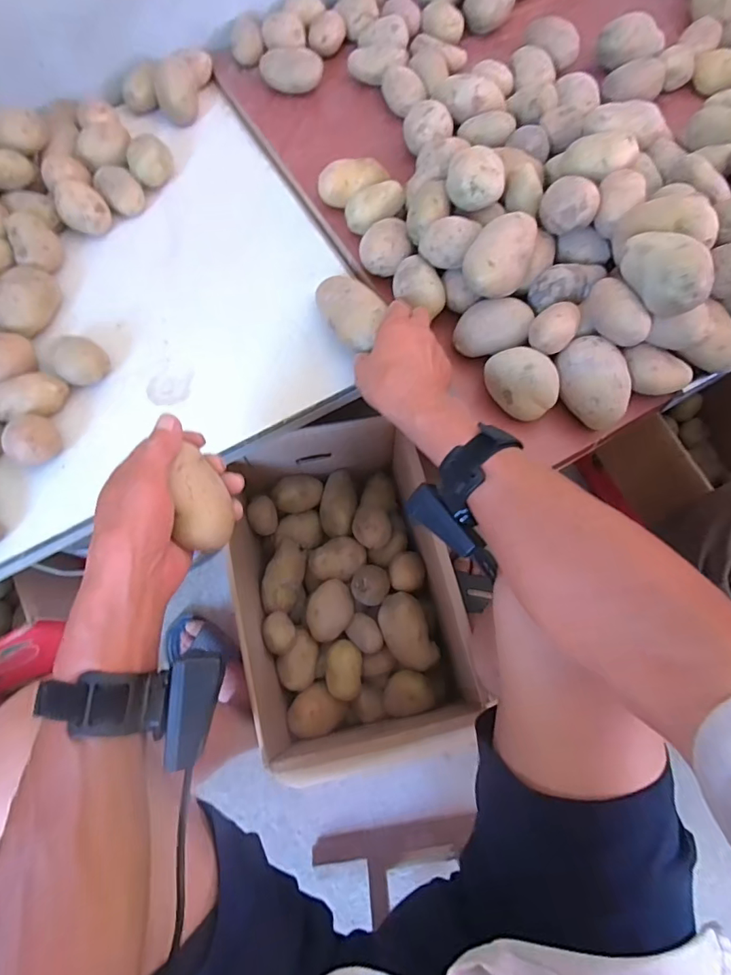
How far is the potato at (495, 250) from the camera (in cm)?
49.2
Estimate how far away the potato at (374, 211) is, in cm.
56.2
